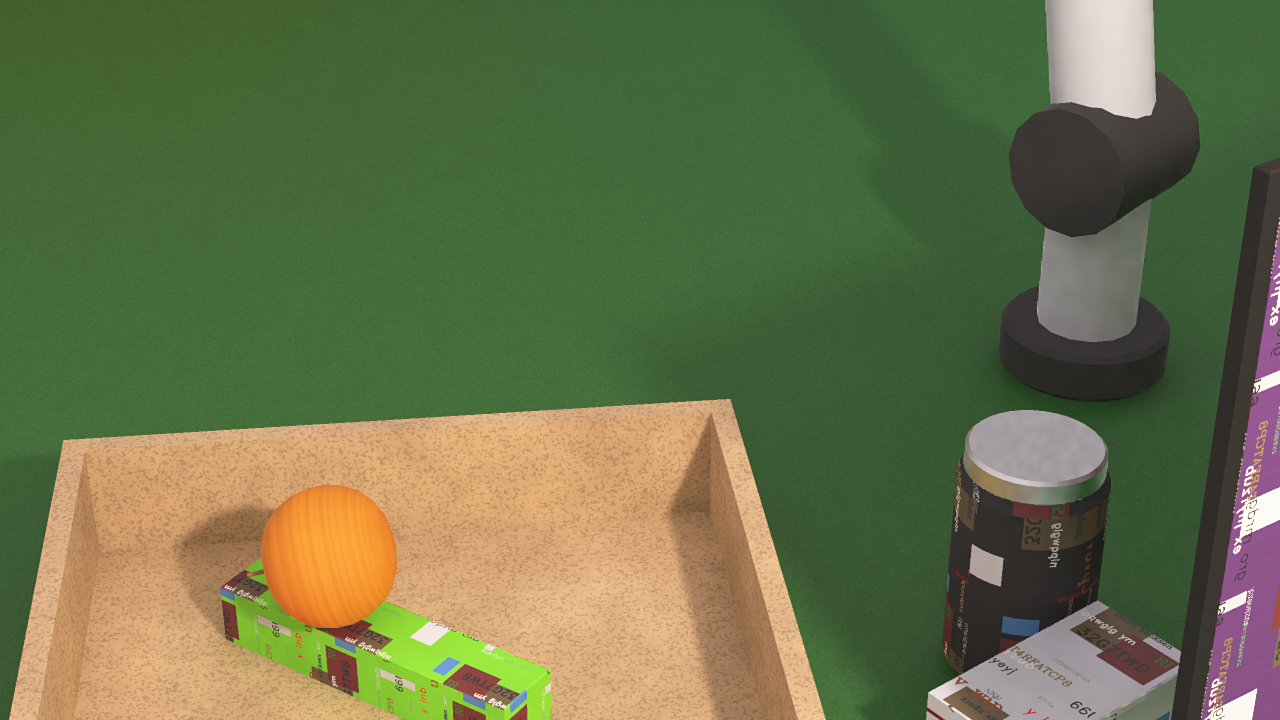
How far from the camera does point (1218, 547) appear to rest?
892 mm

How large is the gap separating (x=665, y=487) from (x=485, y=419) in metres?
0.121

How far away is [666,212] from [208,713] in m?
0.673

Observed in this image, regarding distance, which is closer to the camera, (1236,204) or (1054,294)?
(1054,294)

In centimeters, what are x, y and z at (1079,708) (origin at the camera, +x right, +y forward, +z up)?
(22.1, 113.0, -17.5)

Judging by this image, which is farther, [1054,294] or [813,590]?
[1054,294]

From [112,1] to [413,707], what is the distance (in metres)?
1.158

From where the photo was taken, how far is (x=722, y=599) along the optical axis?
131.9 centimetres

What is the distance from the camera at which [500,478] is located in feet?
4.492

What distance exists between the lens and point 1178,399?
1521mm

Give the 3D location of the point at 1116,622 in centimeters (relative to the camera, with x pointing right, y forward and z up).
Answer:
(25.2, 119.2, -13.9)

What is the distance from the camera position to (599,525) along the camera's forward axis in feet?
4.546

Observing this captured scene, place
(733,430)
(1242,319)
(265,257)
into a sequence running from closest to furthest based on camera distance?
1. (1242,319)
2. (733,430)
3. (265,257)

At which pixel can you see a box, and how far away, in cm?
(390, 659), 120.8 cm

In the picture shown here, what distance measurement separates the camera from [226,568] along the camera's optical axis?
134.6 cm

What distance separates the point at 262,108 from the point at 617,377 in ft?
1.818

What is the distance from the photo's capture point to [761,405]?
1515mm

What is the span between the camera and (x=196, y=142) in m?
1.884
